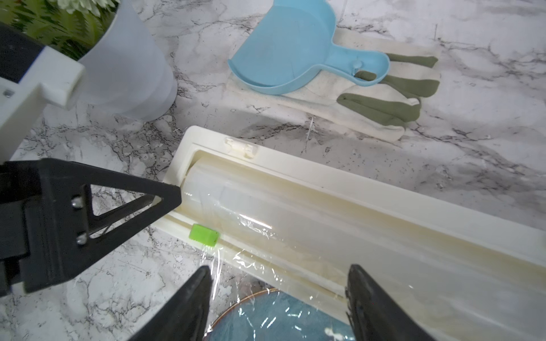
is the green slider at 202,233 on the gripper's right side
no
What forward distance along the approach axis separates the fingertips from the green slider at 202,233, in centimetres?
5.1
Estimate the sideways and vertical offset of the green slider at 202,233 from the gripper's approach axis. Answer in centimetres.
5.8 left / 2.2 down
